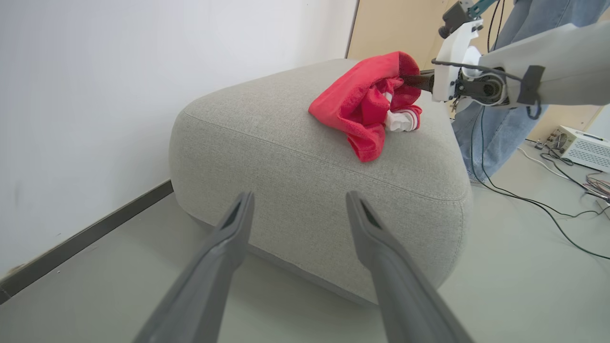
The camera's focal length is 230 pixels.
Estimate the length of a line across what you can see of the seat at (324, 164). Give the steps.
True size ≈ 52.0 cm
Endpoints: (193, 101), (465, 233)
Size in the image = √((465 - 193)² + (233 - 101)²) = 302 px
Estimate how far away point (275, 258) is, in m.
0.477
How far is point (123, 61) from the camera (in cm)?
49.2
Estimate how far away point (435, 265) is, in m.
0.347
